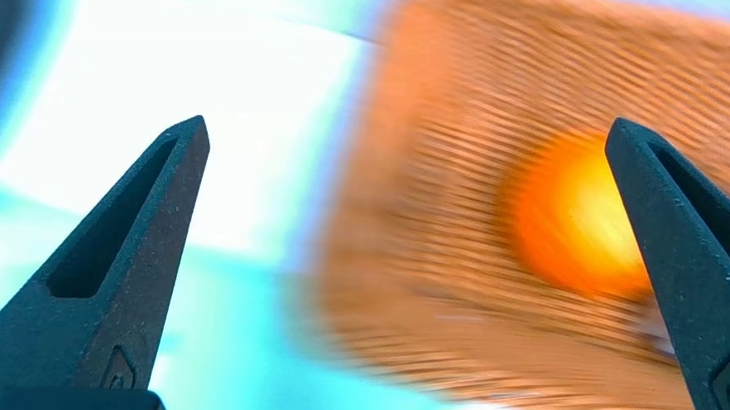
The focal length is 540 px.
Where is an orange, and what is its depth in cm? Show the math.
Pixel: (577, 245)
Opposite edges: (546, 145), (592, 295)
Apparent size = sqrt((592 - 546)^2 + (295 - 145)^2) = 157 px
Physical size: about 7.5 cm
Distance = focal length * physical size / apparent size = 540 * 7.5 / 157 = 25.8 cm
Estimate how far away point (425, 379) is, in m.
0.210
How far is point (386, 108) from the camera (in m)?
0.264
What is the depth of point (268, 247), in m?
0.322
